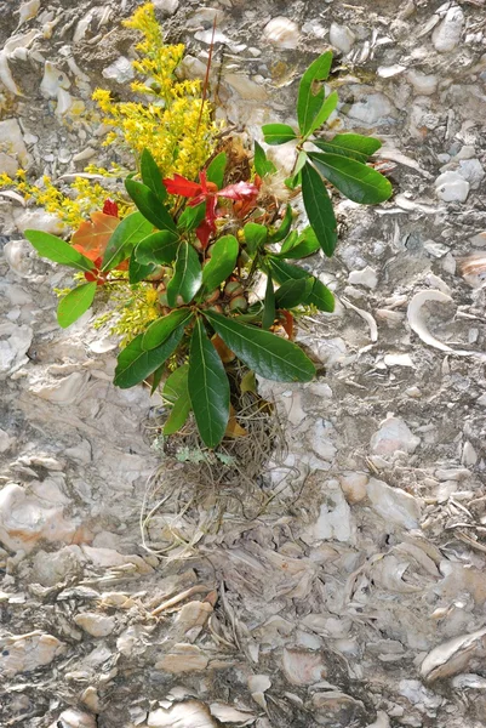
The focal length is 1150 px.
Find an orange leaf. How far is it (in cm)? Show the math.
Pixel: (95, 234)
Opposite edges: (81, 252), (110, 215)
Apparent size = √((110 − 81)² + (252 − 215)²) = 47 px
Physical size ≈ 4.1 cm
Depth = focal length × physical size ÷ apparent size = 1150 × 4.1 ÷ 47 = 100.3 cm
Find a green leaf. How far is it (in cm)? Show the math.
Pixel: (207, 387)
Opposite edges: (199, 319), (215, 447)
Apparent size = √((215 − 199)² + (447 − 319)²) = 129 px
Physical size ≈ 10.8 cm
Depth = focal length × physical size ÷ apparent size = 1150 × 10.8 ÷ 129 = 96.3 cm
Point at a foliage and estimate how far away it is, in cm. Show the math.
Pixel: (211, 243)
Opposite edges: (171, 432), (324, 53)
Apparent size = √((324 − 171)² + (432 − 53)²) = 409 px
Physical size ≈ 34.9 cm
Depth = focal length × physical size ÷ apparent size = 1150 × 34.9 ÷ 409 = 98.1 cm
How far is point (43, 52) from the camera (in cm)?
121.3
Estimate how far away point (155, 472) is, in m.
1.133
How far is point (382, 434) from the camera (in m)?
1.120
